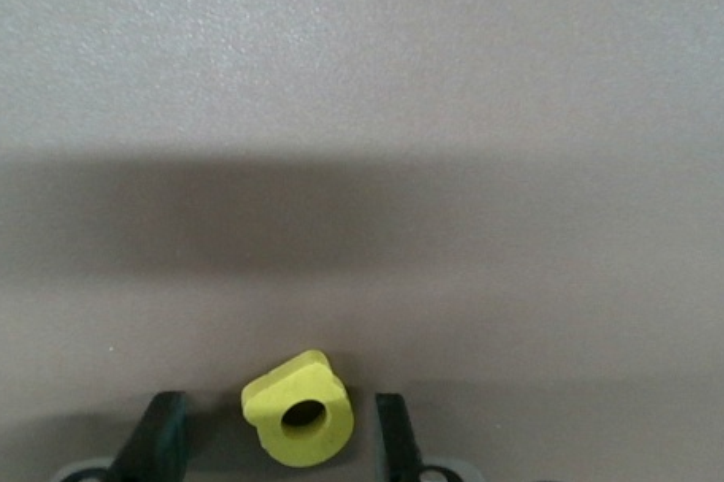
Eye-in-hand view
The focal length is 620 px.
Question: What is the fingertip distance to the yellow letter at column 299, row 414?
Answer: 10 mm

